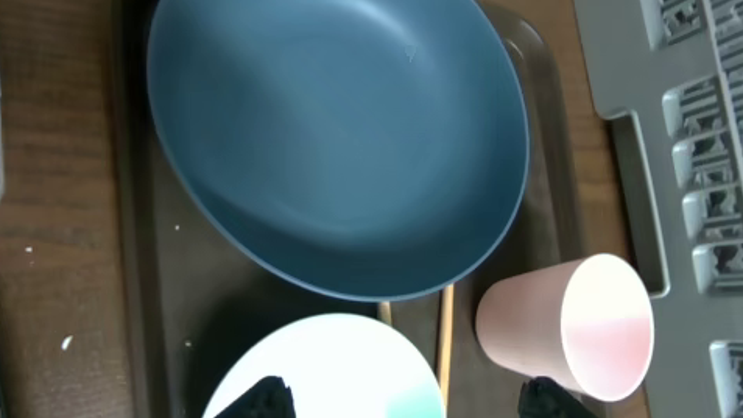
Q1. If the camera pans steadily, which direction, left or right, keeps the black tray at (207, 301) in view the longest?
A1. left

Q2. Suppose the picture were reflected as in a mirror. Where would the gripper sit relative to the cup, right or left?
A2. right

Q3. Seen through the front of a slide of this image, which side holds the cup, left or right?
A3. right

